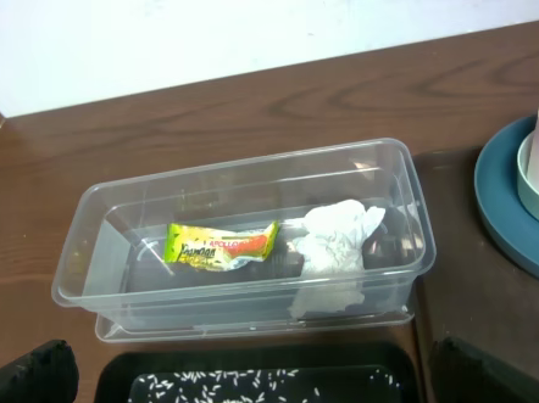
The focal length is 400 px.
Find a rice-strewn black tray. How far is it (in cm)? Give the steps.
Position in the image: (360, 375)
Edge pixels: (96, 390), (417, 390)
Span in pixels = 417 - 96 = 321 px
Physical span ≈ 28.3 cm
Depth = focal length × physical span / span in pixels = 400 × 28.3 / 321 = 35.3 cm
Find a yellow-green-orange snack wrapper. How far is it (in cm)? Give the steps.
Position in the image: (216, 250)
Edge pixels: (165, 247), (272, 246)
Span in pixels = √((272 - 165)² + (247 - 246)²) = 107 px
Physical span ≈ 12.0 cm
Depth = focal length × physical span / span in pixels = 400 × 12.0 / 107 = 44.9 cm
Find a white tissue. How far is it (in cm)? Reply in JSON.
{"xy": [340, 224], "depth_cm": 38.8}
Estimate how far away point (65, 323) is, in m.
0.449
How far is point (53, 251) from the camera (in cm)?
51.8
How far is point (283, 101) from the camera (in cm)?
57.2
